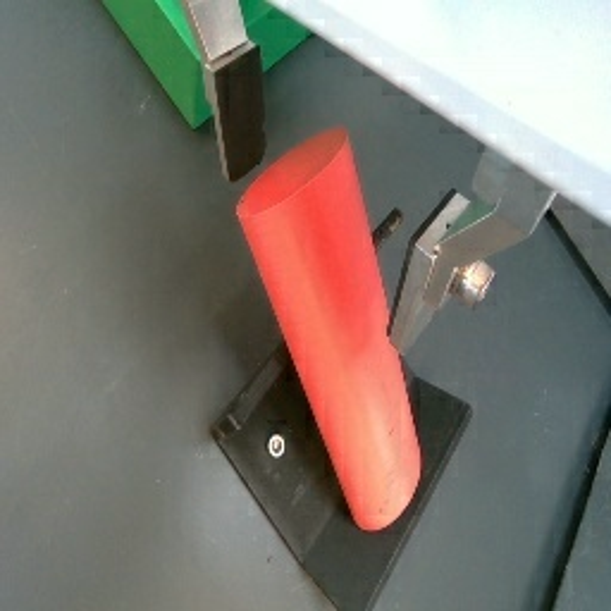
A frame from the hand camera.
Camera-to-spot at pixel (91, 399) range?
About 199 millimetres
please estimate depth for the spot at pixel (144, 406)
About 207 millimetres
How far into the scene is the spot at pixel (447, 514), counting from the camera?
About 253 millimetres
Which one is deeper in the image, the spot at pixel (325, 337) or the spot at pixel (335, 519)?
The spot at pixel (335, 519)
